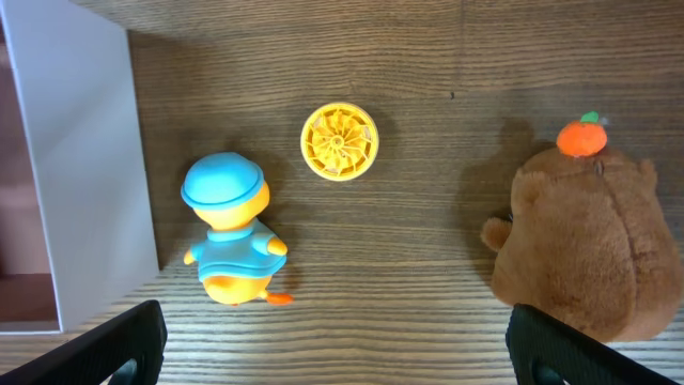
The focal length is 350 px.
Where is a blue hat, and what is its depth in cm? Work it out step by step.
Pixel: (224, 178)
Endpoints: (185, 181), (263, 181)
Apparent size = 263 - 185 = 78 px
True size ~ 4.9 cm
Distance from the camera = focal length * true size / apparent size = 350 * 4.9 / 78 = 22.0 cm
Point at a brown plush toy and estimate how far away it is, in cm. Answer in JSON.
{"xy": [588, 265], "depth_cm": 17.3}
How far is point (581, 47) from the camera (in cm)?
22.9
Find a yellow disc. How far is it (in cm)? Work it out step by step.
Pixel: (340, 139)
Endpoints: (301, 141), (378, 141)
Apparent size = 378 - 301 = 77 px
True size ~ 5.1 cm
Distance from the camera = focal length * true size / apparent size = 350 * 5.1 / 77 = 23.2 cm
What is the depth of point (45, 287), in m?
0.26
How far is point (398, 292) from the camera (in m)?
0.27
